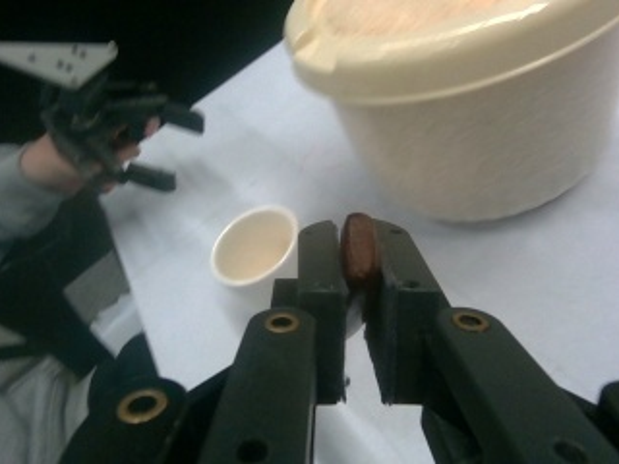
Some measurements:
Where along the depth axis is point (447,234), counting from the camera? 0.297 metres
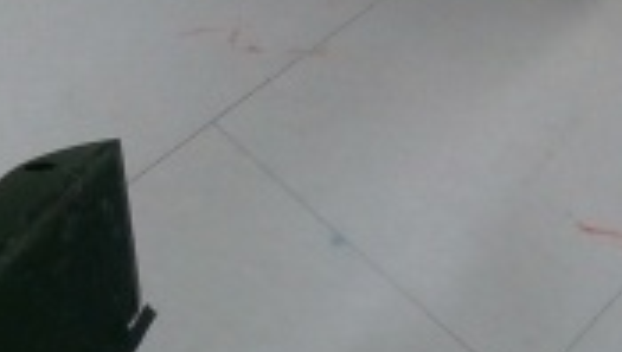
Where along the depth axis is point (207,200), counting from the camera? 0.169 metres
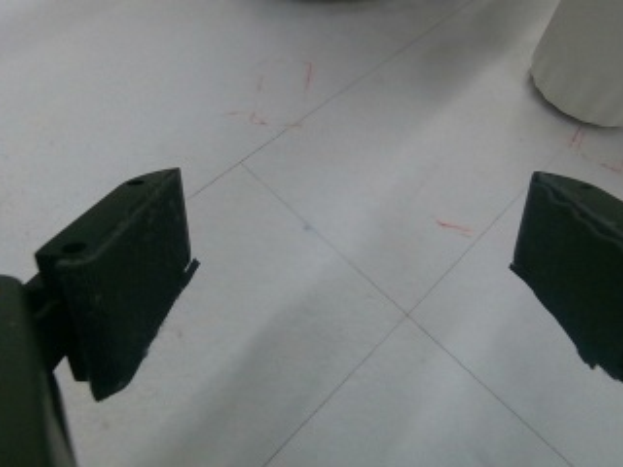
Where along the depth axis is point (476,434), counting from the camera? 0.128 metres
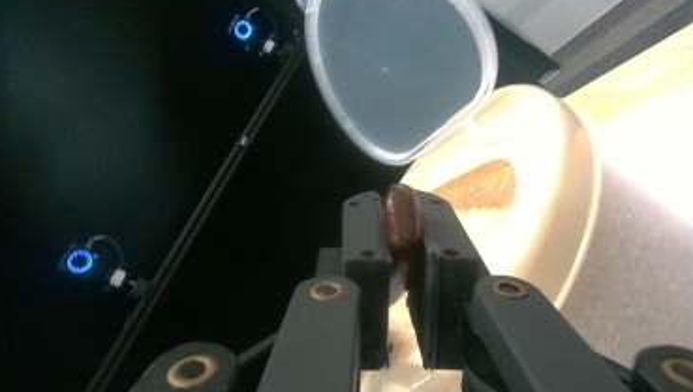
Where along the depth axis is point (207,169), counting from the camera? 1.247 metres
